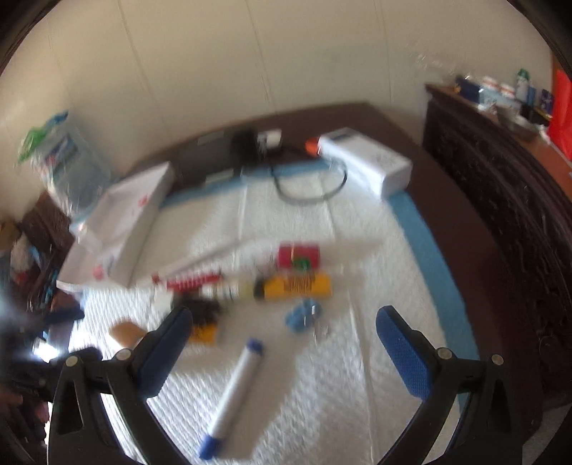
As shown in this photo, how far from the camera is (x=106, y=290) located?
0.864ft

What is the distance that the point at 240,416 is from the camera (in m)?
0.145

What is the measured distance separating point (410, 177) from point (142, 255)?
44.1 cm

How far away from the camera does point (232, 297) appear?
21.3cm

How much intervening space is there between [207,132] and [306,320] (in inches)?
25.53

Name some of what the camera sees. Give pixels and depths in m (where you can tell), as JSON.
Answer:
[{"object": "dark wooden cabinet", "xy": [501, 200]}, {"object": "white box", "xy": [372, 161], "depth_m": 0.264}]

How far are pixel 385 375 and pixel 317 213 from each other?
205mm

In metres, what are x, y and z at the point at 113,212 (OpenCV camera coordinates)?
(-0.439, -0.073, 0.435)

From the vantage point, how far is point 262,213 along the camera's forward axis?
0.992ft

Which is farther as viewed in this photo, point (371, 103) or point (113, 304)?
point (371, 103)

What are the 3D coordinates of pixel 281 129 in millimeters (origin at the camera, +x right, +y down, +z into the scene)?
(-9, -272, 488)

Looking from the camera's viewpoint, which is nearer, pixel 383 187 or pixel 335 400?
pixel 335 400

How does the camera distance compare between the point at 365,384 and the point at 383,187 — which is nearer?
the point at 365,384

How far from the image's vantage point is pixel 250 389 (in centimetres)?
16.1

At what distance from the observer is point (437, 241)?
21.3cm

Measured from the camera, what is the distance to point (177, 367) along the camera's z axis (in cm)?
18.3

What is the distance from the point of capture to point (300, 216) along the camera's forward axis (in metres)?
0.283

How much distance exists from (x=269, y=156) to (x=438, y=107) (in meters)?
0.593
